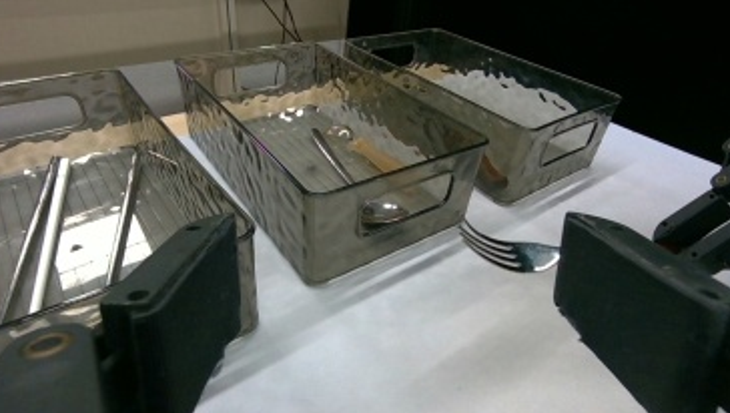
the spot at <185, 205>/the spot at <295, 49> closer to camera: the spot at <185, 205>
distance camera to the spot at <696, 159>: 0.49 meters
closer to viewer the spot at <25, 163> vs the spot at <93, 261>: the spot at <93, 261>
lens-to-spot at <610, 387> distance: 0.25 meters
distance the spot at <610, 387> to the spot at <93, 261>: 0.33 meters
